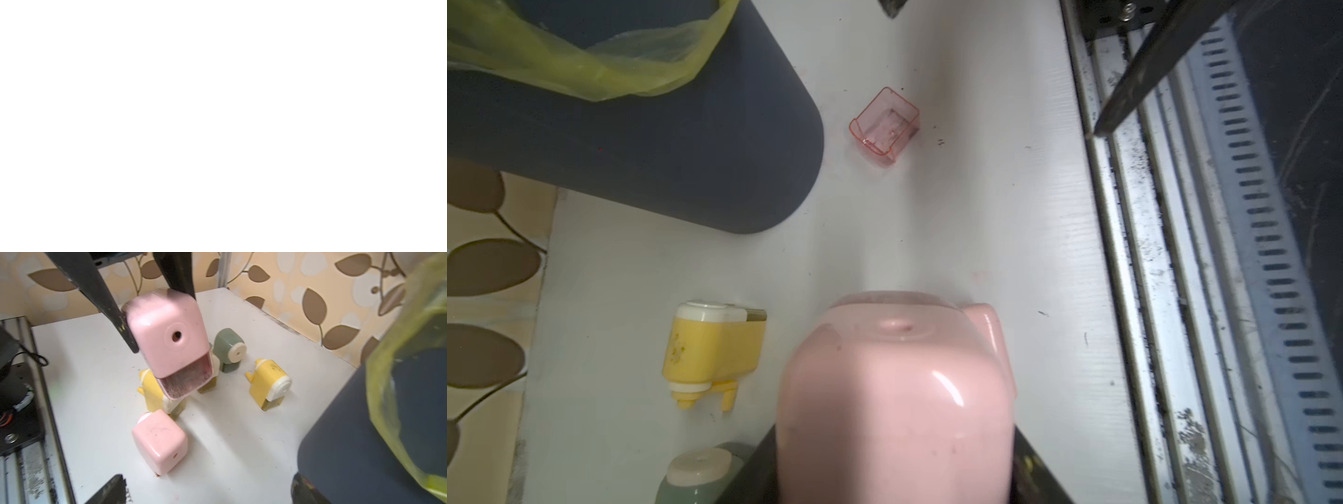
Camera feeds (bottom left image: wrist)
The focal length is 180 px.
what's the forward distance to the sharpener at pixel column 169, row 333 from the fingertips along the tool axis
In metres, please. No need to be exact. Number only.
0.07
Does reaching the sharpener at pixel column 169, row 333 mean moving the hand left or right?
left
